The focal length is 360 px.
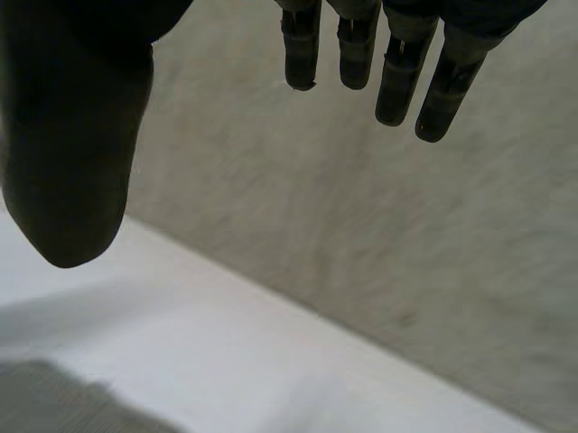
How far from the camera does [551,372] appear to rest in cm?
54.0

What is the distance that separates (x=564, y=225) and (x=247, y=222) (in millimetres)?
551

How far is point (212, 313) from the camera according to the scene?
57.9 centimetres

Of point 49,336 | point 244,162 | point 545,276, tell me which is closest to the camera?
point 49,336

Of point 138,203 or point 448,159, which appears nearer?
point 448,159

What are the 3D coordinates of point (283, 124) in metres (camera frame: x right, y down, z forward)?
(-0.006, -0.179, 0.713)

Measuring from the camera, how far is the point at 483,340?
22.73 inches

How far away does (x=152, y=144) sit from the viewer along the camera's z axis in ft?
2.833

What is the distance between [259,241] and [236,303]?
0.155 metres

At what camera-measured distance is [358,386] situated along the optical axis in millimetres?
509

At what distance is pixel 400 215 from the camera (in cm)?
62.6

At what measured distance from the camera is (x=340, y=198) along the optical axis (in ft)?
2.197

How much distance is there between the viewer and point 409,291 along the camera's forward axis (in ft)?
2.048

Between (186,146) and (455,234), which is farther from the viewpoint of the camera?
(186,146)

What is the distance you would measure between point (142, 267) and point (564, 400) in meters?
0.719

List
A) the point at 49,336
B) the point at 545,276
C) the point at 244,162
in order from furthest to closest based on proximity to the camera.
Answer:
the point at 244,162, the point at 545,276, the point at 49,336

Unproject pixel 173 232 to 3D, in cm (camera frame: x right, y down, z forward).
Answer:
(-26.5, 4.5, 84.3)

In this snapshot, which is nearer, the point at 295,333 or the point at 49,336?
the point at 49,336

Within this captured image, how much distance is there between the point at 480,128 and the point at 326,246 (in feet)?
1.086

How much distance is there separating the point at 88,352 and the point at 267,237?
0.393 m

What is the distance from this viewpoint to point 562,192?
525mm

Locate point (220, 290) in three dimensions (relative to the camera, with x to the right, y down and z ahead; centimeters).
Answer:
(-12.2, 14.5, 66.6)

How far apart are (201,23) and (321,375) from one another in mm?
749
